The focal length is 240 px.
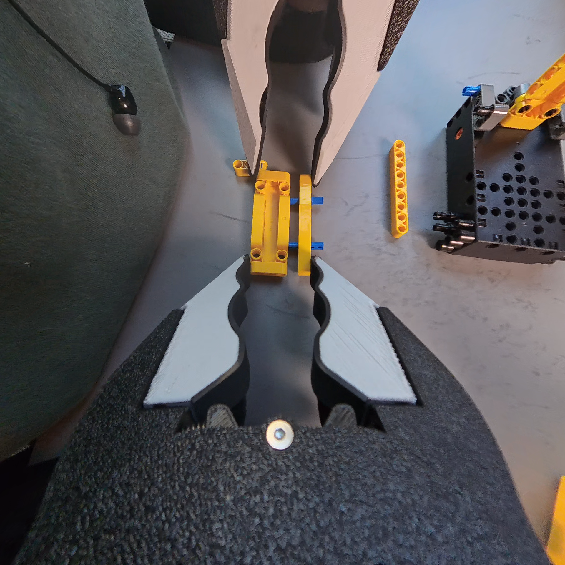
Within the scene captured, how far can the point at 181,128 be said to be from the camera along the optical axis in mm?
166

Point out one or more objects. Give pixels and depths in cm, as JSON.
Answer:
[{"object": "small yellow connector", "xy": [241, 167], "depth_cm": 16.4}, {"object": "panel", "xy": [270, 223], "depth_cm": 15.9}, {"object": "beam", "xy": [305, 226], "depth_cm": 15.3}]

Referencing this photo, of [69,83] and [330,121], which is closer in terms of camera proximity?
[69,83]

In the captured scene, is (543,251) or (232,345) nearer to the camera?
(232,345)

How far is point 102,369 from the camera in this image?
0.458 feet

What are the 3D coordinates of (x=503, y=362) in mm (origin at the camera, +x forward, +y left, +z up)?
(146, -136, -50)

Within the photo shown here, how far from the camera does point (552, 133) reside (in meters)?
0.15

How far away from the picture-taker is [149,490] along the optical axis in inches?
1.72

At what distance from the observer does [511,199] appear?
0.14m

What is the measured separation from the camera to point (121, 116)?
0.12 meters

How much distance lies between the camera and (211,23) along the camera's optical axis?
0.18 metres

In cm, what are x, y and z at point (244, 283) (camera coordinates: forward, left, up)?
(12.2, 1.9, -0.1)

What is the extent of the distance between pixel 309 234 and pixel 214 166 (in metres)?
0.09

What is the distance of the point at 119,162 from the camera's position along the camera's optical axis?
124 mm

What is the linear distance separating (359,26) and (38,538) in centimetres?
19.3

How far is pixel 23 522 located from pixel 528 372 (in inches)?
10.92

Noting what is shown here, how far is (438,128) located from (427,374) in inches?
7.81

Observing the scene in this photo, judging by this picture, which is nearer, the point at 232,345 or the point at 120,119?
the point at 232,345
